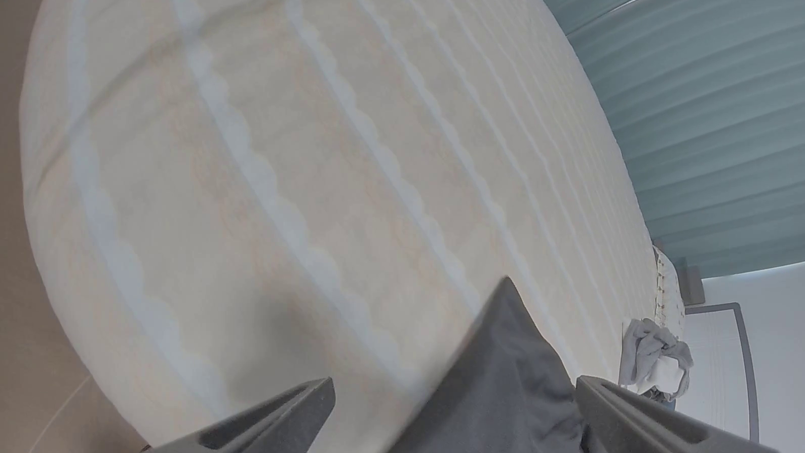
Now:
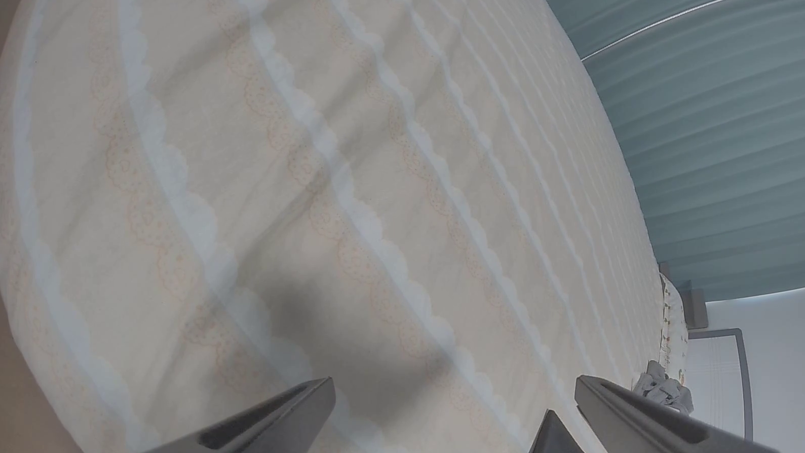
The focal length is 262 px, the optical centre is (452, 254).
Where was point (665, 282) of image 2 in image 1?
[658, 253]
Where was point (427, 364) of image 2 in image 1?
[342, 139]
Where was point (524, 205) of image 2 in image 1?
[474, 78]
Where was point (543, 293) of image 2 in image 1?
[496, 154]
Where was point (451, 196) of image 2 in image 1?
[391, 38]
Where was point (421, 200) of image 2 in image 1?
[361, 31]
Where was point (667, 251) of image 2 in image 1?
[662, 226]
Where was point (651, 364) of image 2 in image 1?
[645, 321]
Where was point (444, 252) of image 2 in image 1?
[377, 68]
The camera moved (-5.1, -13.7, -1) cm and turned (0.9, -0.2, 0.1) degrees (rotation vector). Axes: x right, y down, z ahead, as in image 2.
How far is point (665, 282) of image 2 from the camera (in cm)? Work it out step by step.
Same point in image 1: (658, 253)
Lens distortion: too large to triangulate
Depth by eye ≈ 116.6 cm
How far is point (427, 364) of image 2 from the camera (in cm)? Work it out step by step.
Same point in image 1: (342, 139)
Lens distortion: too large to triangulate
Depth by eye ≈ 15.7 cm
